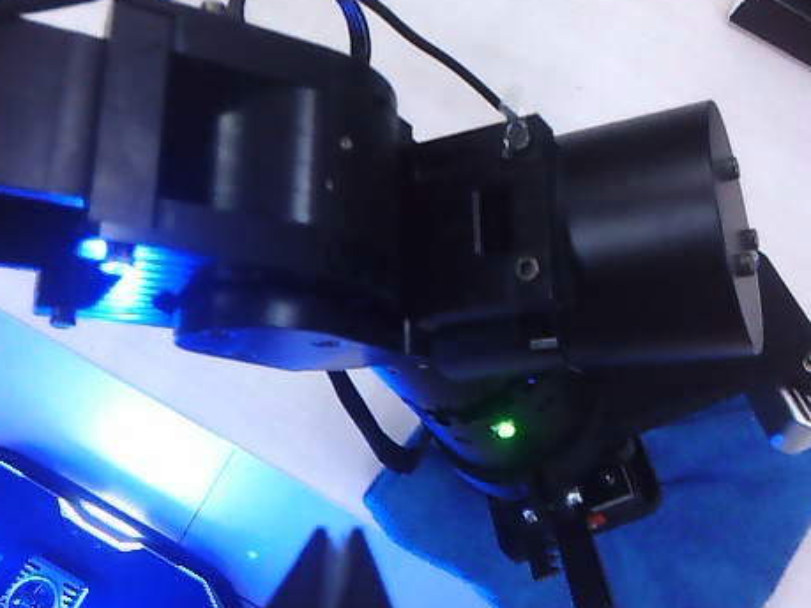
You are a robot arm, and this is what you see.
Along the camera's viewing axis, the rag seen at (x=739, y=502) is 33.6 centimeters out.
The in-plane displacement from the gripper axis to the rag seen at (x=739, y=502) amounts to 14.2 centimeters to the right and 19.2 centimeters down.
